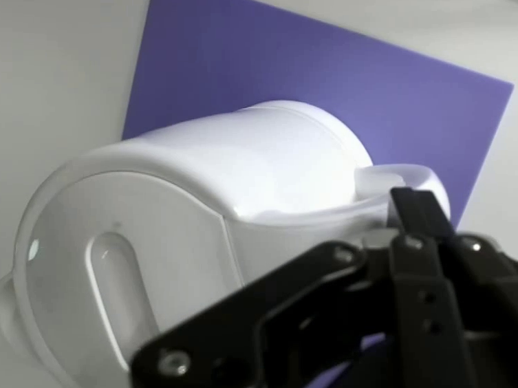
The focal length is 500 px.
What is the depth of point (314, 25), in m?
0.341
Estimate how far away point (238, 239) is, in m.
0.182
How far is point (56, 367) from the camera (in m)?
0.216
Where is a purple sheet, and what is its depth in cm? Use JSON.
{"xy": [236, 54], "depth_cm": 36.0}
